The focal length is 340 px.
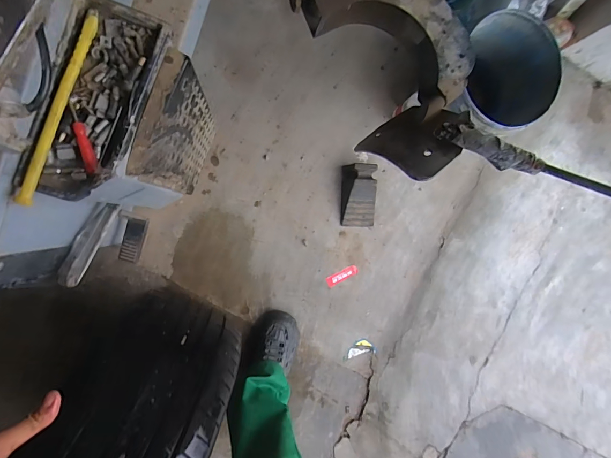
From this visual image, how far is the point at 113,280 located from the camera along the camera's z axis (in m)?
0.896

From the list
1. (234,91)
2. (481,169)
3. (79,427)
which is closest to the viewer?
(79,427)

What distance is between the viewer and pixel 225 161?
35.53 inches

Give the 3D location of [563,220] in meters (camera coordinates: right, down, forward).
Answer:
(0.780, -0.025, 1.036)

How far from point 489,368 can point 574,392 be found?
31.8 centimetres

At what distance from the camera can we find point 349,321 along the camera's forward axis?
3.189 ft

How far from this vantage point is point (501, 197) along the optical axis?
1.004 metres

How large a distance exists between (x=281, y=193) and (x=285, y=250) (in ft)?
0.505

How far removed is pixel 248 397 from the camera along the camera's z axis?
75.8 cm

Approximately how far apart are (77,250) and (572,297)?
132.4 cm

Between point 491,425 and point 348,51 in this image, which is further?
point 491,425

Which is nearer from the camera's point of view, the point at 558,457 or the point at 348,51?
the point at 348,51

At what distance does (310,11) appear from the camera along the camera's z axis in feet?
2.136

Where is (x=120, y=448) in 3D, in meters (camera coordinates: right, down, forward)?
(-0.201, 0.239, 0.372)

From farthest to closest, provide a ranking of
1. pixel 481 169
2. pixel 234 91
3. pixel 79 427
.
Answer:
pixel 481 169
pixel 234 91
pixel 79 427

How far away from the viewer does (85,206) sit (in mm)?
599

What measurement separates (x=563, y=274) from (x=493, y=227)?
0.279 m

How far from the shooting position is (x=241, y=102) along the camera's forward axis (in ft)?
2.954

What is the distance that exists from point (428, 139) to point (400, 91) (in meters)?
0.396

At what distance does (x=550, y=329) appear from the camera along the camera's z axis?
3.465 feet

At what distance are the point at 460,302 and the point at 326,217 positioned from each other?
0.461 meters

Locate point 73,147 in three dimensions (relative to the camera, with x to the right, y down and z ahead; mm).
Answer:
(-294, -103, 435)

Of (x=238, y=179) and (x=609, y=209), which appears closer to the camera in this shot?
(x=238, y=179)
